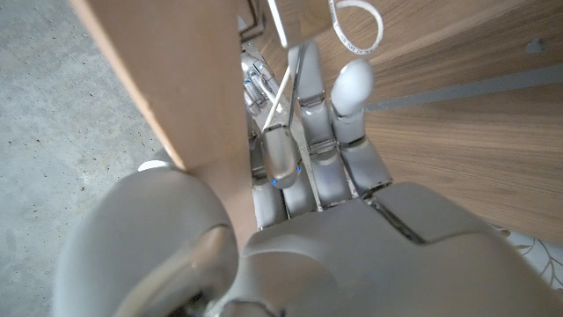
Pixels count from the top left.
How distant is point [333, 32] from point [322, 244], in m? 0.443 m
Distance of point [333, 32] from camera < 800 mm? yes
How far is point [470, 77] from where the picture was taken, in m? 0.262 m
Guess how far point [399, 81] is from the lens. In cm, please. 34.9 cm
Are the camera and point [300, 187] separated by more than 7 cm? yes
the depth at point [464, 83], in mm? 272 mm
